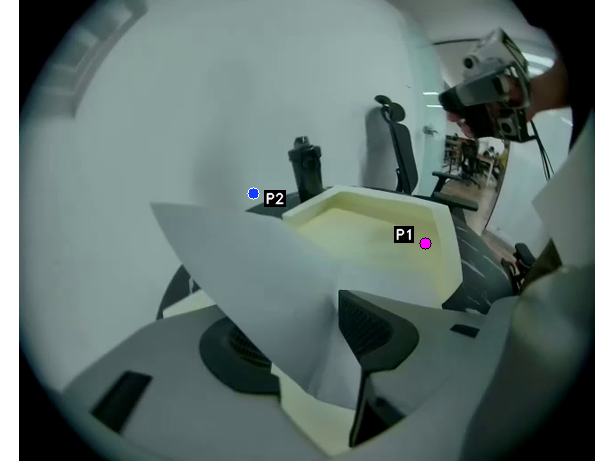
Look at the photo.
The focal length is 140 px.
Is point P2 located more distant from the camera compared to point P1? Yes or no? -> Yes.
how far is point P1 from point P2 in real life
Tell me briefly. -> It comes to 72.6 cm.
